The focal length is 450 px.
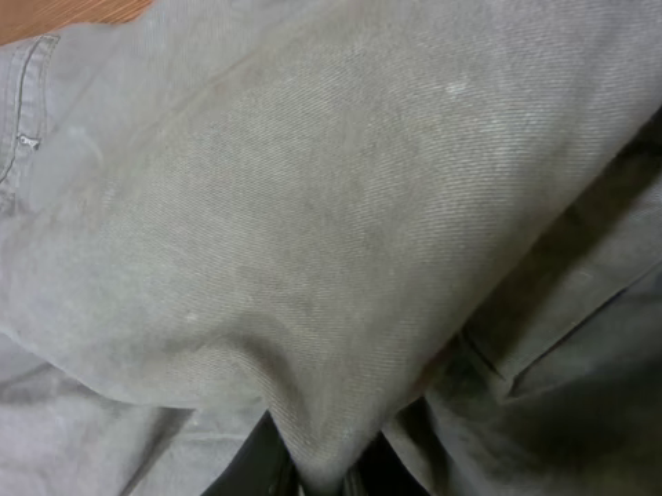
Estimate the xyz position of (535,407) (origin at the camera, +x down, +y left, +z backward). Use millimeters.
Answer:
(43, -56, -123)

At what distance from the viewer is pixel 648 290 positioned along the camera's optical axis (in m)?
0.116

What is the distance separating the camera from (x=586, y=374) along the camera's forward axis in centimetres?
12.0

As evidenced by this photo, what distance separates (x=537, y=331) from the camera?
12.5 centimetres

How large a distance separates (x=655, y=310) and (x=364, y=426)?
8.9 centimetres

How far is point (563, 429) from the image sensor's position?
119 millimetres

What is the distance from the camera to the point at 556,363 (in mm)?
123

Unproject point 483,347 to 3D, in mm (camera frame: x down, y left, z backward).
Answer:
(29, -44, -130)

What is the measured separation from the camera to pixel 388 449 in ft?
0.214

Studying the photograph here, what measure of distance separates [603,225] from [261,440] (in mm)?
106

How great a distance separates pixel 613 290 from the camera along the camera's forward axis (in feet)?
0.392

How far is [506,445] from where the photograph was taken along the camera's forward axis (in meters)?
0.123

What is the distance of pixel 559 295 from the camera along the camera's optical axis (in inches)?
4.89

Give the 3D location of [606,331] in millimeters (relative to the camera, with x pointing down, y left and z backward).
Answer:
(22, -72, -119)

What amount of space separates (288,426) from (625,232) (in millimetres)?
102
